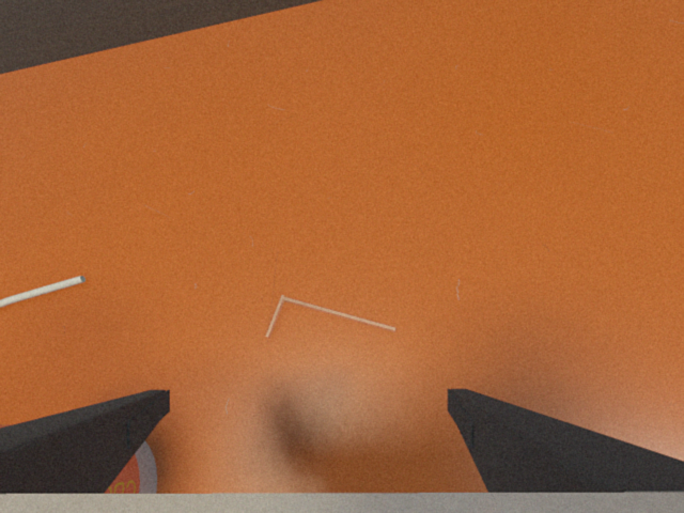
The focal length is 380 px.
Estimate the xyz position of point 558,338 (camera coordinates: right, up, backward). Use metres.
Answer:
(0.116, -0.044, -0.203)

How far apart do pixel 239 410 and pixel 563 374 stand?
173mm

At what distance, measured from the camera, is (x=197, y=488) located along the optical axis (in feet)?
0.652

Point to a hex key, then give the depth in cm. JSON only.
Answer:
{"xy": [324, 310], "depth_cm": 22.5}

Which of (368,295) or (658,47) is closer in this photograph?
(368,295)

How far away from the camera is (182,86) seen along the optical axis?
0.329 metres

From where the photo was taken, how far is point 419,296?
0.223 metres

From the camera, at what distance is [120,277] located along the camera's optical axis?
259mm

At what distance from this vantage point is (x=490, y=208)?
240 mm

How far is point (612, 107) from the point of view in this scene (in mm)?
258

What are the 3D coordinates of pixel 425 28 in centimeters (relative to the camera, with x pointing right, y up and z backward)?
(6.9, 18.9, -31.5)

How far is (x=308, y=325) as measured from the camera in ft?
0.741

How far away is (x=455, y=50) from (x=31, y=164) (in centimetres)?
35.8

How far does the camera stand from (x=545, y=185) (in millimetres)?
241

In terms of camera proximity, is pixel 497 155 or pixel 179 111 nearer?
pixel 497 155

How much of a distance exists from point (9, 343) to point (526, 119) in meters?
0.378

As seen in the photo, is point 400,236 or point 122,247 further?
point 122,247

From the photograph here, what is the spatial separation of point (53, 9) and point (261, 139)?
2.159 m
